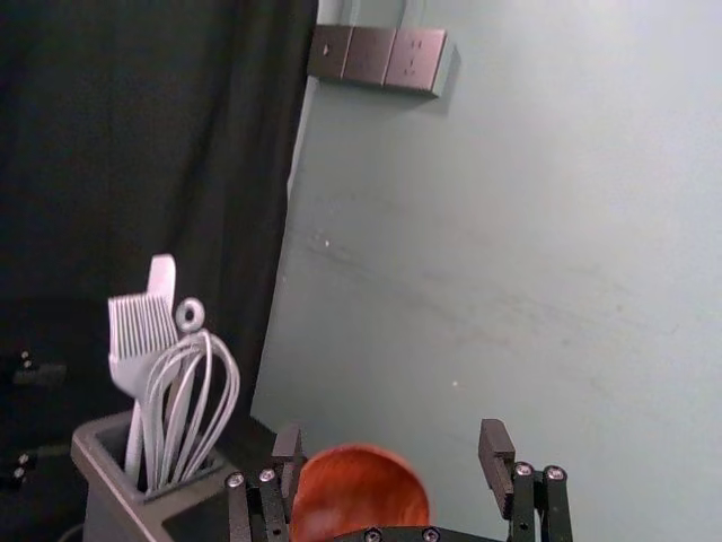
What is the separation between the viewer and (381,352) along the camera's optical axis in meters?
0.80

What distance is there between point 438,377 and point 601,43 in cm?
53.7

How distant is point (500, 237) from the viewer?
0.67 metres

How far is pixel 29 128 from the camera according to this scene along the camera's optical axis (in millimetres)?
628

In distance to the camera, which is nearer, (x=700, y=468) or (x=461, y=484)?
(x=700, y=468)

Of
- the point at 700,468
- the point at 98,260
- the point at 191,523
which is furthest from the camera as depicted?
the point at 98,260

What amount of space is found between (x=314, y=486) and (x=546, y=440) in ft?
1.87

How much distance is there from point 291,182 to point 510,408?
0.57 metres

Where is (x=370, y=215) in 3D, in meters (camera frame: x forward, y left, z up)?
(0.796, -0.019, 0.102)

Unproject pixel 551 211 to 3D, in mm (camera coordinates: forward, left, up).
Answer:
(627, -270, 86)

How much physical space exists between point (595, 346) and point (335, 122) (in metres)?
0.57

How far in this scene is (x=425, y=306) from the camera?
0.75 meters

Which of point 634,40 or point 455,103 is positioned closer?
point 634,40

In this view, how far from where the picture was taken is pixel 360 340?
2.705 ft

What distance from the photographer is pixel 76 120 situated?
2.166 ft

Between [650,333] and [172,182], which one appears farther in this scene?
[172,182]

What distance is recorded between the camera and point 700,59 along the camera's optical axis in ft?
1.71

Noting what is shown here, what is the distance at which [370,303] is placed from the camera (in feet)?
2.65

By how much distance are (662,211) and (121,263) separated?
0.84 meters

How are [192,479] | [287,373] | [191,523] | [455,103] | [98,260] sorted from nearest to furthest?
[191,523], [192,479], [455,103], [98,260], [287,373]

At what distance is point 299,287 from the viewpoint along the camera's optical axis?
903 mm

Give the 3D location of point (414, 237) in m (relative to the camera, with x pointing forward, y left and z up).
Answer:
(0.750, -0.092, 0.058)
